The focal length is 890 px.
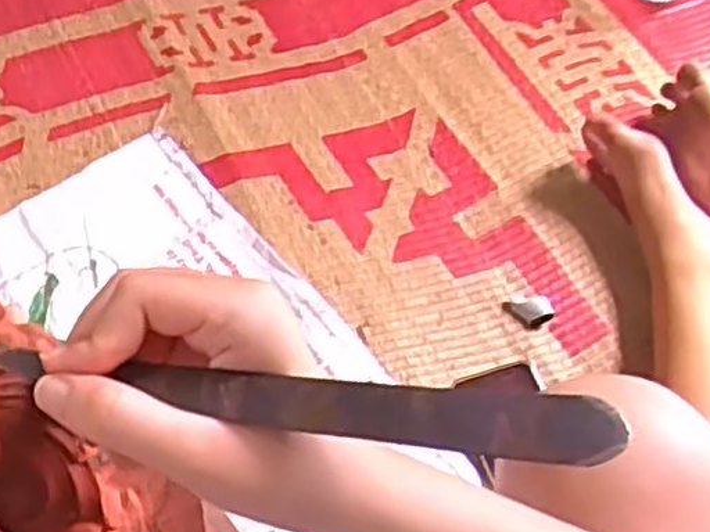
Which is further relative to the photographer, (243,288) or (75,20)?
(75,20)

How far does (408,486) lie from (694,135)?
66.1 centimetres

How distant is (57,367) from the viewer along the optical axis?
270 millimetres

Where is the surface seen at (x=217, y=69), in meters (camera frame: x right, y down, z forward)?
(-0.145, -0.204, 0.929)

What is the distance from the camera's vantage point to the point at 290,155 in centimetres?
88.3

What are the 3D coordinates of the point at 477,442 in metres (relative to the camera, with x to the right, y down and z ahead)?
(0.035, 0.051, 0.259)

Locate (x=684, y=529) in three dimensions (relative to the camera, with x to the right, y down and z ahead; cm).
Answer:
(13.3, 10.8, 37.4)

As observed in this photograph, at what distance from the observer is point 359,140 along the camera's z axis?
901 mm

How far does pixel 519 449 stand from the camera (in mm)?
259

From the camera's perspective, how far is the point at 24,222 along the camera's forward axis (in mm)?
815

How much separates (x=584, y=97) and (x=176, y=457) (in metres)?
0.765

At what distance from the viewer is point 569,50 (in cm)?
96.2

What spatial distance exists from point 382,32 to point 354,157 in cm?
15.9

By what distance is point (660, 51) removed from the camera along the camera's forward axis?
965 millimetres

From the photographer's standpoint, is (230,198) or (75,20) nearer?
(230,198)

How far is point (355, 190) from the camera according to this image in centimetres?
86.9

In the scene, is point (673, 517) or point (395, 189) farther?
point (395, 189)

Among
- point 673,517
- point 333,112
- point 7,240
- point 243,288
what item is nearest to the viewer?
point 243,288

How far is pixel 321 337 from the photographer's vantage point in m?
0.786

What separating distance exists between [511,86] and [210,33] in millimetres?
318

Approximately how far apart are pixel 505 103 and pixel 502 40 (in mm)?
82

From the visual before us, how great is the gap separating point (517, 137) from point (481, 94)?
0.063 m

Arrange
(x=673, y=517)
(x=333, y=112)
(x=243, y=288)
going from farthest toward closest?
(x=333, y=112), (x=673, y=517), (x=243, y=288)
